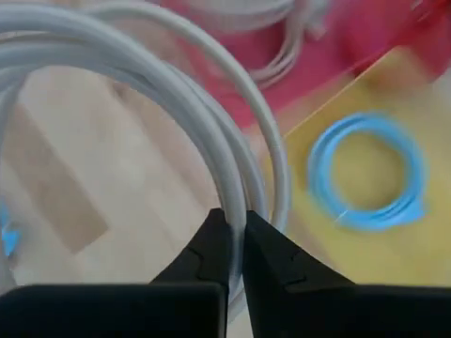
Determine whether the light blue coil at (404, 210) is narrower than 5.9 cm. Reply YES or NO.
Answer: NO
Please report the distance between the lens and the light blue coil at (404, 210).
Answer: 33.7 cm
